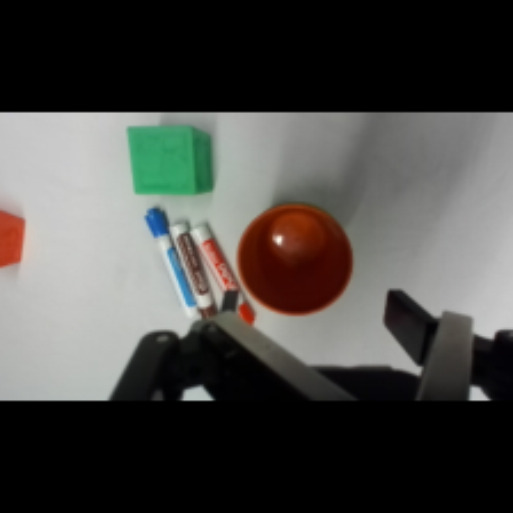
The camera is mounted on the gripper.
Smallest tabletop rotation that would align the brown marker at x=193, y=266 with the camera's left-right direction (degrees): 74 deg
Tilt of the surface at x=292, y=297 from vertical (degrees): 8 deg
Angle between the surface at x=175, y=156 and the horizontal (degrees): 1 deg
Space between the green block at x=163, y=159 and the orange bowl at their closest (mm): 54 mm
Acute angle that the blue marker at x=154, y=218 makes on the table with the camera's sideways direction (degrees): 72 deg
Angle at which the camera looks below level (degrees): 74 deg
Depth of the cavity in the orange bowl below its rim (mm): 82 mm
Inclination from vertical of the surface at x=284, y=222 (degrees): 87 deg
